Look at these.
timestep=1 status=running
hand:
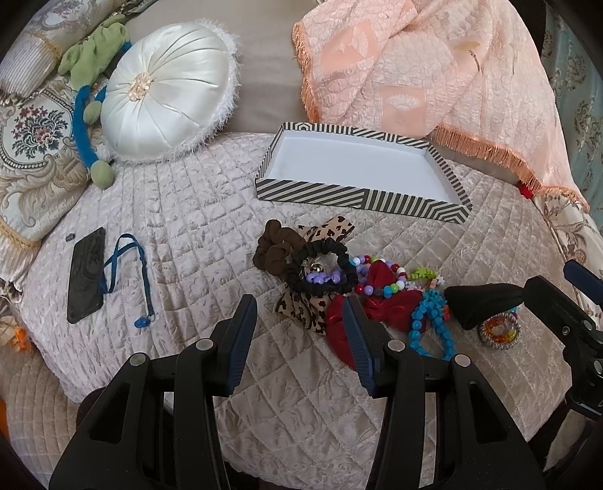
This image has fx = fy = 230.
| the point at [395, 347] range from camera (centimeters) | 7.3 |
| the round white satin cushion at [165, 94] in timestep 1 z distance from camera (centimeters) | 33.9 |
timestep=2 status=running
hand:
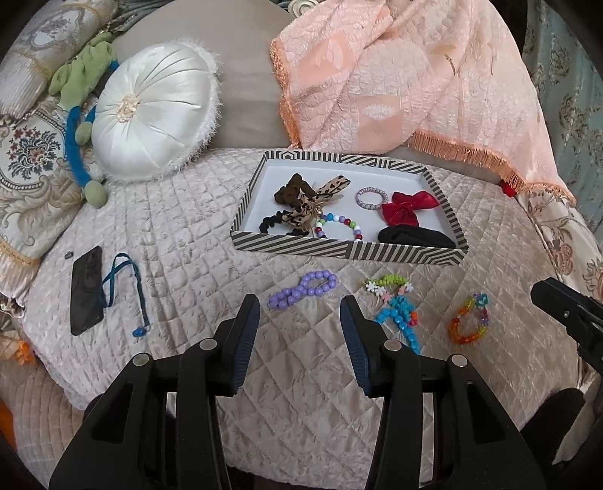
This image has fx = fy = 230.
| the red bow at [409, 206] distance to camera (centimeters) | 34.0 |
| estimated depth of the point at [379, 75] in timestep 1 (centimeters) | 37.5 |
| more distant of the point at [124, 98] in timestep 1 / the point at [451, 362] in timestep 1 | point at [124, 98] in timestep 1 |
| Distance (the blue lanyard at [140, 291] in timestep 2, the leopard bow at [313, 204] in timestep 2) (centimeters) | 27.0 |
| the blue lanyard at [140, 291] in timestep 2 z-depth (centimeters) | 24.5 |
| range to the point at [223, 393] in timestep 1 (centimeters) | 6.3 |
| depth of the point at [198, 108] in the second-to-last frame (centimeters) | 37.0 |
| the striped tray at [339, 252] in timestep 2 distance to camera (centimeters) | 28.7 |
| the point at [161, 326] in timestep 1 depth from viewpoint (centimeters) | 19.6 |
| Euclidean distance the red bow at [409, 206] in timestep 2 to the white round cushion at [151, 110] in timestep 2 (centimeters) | 54.6 |
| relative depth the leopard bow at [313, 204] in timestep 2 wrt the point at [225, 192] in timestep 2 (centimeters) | -6.7 |
